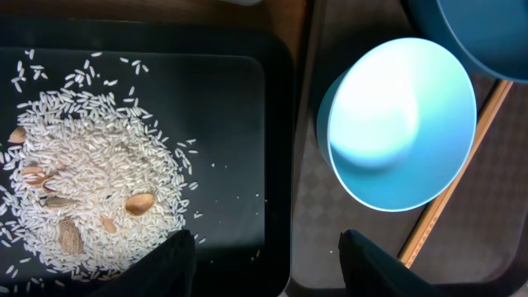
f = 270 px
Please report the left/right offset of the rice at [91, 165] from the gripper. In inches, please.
left 4.6
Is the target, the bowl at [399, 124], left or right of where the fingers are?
right
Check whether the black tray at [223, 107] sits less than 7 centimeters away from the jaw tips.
no
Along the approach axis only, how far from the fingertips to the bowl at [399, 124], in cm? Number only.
14.8
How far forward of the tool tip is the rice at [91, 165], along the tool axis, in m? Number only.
0.086
